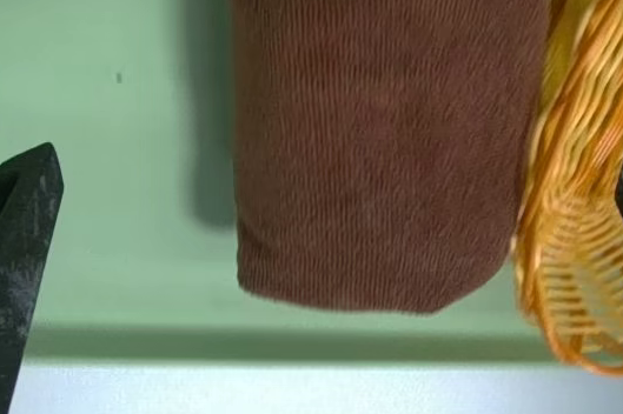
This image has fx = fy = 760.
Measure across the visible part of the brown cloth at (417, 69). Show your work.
Actual size ~ 8.0 cm
Opposite edges: (235, 71), (540, 68)
Size in the image = sqrt((540 - 235)**2 + (71 - 68)**2) = 305 px
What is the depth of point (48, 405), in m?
0.249
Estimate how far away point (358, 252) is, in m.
0.200
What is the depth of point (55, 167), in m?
0.121
